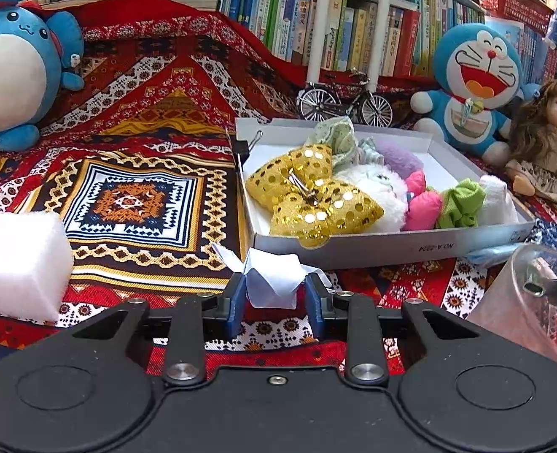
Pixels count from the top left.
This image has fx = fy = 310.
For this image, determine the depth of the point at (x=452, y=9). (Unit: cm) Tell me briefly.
Around 47.9cm.
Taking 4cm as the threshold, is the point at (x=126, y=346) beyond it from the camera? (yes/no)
Yes
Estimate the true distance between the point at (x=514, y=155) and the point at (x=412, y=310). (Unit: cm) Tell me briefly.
Approximately 48.8cm.
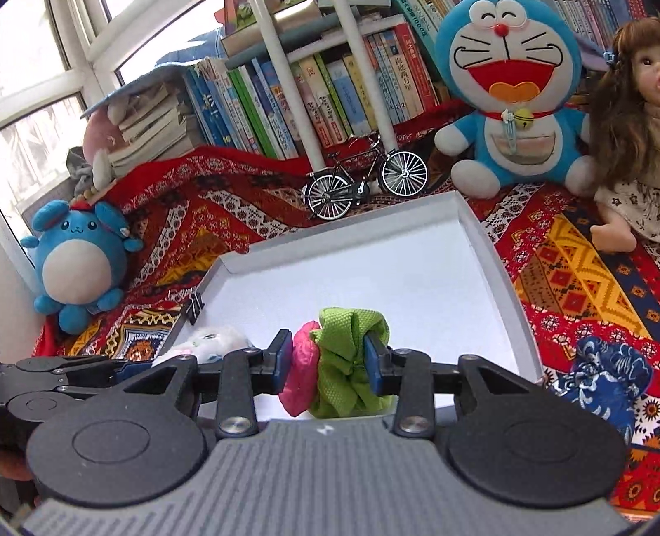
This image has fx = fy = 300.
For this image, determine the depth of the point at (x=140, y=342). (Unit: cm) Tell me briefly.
Around 34.8cm.
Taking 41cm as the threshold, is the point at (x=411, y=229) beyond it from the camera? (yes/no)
No
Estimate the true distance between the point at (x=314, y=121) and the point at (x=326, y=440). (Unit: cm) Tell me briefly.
Approximately 46.3cm.
